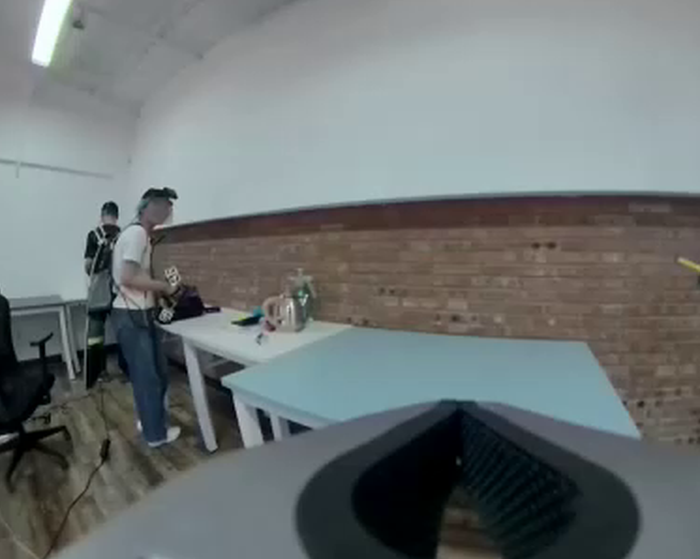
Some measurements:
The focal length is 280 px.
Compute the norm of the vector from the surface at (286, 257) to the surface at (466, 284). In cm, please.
111.5
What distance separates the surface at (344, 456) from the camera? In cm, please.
7.5
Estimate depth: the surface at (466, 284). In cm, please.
121.9
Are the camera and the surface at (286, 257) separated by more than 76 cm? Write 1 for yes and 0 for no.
1
